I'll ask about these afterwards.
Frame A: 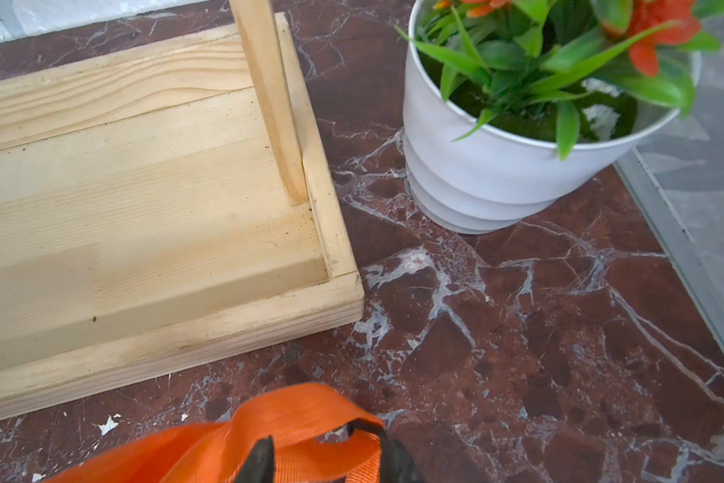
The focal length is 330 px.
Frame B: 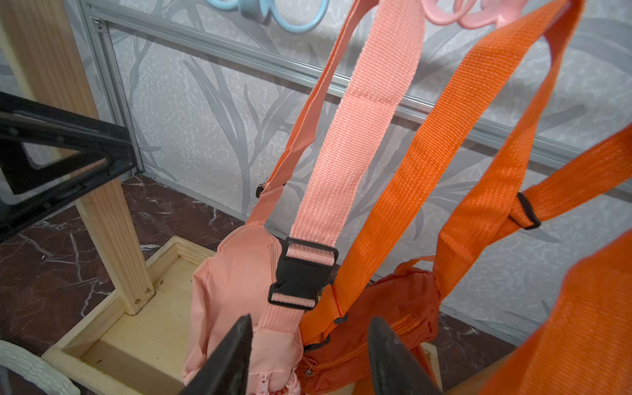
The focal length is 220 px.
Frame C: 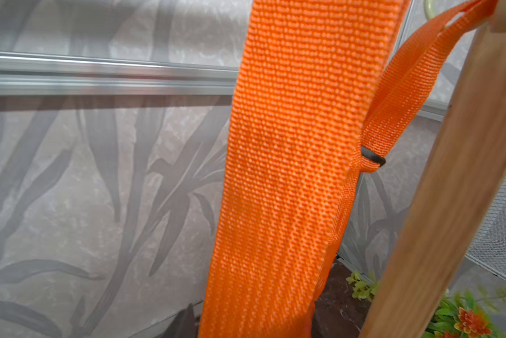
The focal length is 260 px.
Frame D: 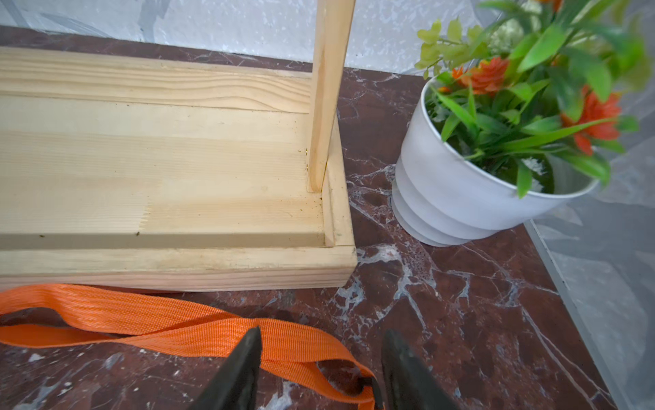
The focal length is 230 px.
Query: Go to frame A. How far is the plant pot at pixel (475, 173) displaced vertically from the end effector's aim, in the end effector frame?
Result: Estimate: 5.2 centimetres up.
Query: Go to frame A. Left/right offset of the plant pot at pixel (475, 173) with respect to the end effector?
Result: Something like 7.6 centimetres right.
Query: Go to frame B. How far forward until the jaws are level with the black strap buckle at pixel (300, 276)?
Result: Something like 7.0 centimetres.
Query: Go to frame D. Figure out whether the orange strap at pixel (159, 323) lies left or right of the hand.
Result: Should be left.
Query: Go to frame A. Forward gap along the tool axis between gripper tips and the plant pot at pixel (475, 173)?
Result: Estimated 10.8 centimetres.
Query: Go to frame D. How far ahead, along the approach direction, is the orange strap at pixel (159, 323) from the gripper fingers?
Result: 5.1 centimetres more.
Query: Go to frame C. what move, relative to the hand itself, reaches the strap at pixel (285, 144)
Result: That's 1.0 centimetres right, 6.0 centimetres up and 1.1 centimetres forward.
